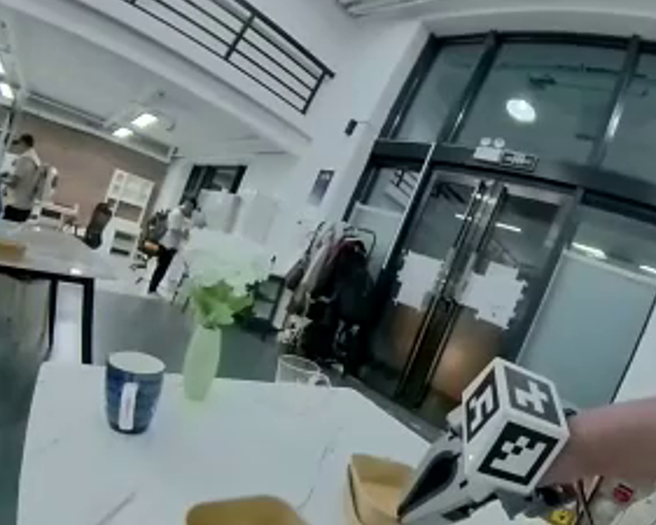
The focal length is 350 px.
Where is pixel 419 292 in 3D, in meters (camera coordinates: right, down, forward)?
(0.924, 0.293, 3.631)

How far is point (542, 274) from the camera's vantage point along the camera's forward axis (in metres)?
2.817

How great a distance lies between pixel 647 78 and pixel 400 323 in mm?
3725

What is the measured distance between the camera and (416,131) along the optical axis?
4.414 metres

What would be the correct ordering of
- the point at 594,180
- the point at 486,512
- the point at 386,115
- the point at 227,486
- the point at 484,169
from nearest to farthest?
the point at 227,486 → the point at 486,512 → the point at 594,180 → the point at 484,169 → the point at 386,115

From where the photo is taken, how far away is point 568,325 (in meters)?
2.508

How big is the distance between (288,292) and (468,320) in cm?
220.6

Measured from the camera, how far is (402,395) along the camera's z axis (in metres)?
3.376

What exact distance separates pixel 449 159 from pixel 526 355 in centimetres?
231.7

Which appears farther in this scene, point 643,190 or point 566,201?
point 566,201

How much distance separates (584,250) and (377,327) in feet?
7.515

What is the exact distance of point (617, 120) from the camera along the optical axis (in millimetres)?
2741

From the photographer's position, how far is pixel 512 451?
20.1 centimetres

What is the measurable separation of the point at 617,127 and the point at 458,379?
9.758 feet

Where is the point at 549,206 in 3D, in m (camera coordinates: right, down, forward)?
(2.021, -0.653, 2.999)

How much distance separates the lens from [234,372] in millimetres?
2951

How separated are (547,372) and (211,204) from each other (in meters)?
5.133

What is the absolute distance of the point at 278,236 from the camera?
5023mm

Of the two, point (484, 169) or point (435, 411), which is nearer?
point (435, 411)

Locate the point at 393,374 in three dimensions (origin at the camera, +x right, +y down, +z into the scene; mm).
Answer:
(640, 1149, 3531)

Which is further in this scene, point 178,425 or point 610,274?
point 610,274

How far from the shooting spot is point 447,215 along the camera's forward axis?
3.733 m

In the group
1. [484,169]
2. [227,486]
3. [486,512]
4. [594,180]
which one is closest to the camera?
[227,486]
